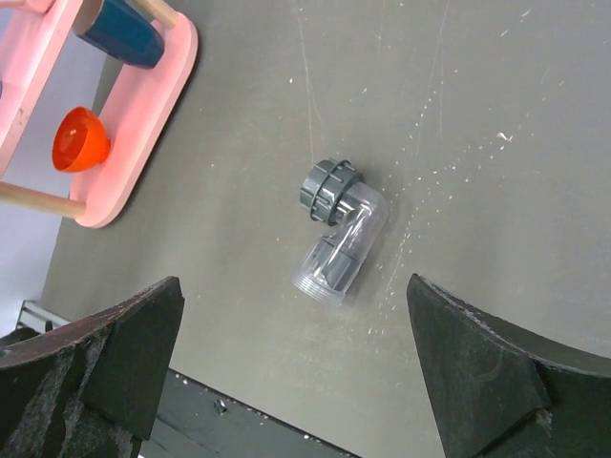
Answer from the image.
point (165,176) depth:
591mm.
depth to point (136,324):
104mm.
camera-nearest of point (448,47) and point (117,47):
Point (448,47).
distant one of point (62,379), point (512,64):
Point (512,64).
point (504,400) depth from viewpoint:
80mm.
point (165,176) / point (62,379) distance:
559mm.
